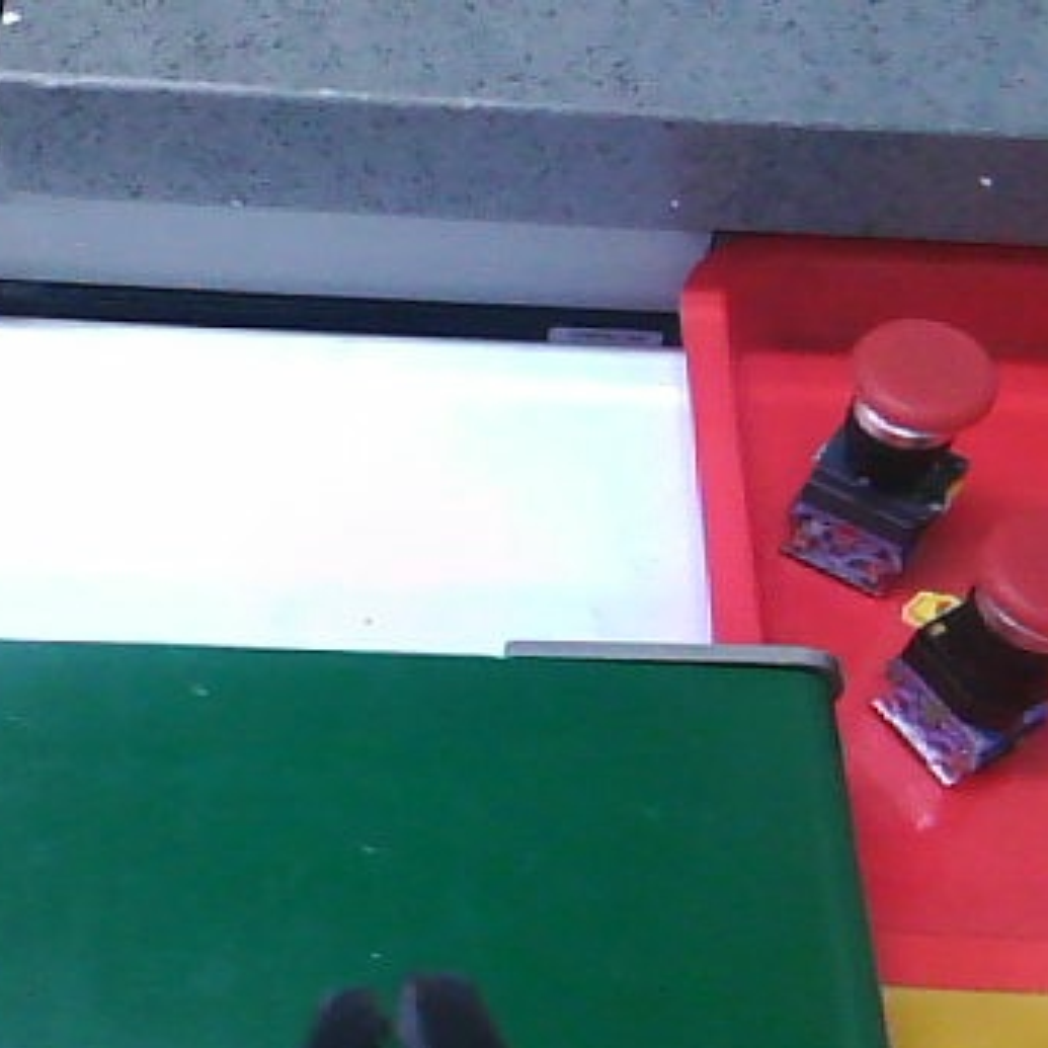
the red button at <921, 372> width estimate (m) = 0.035
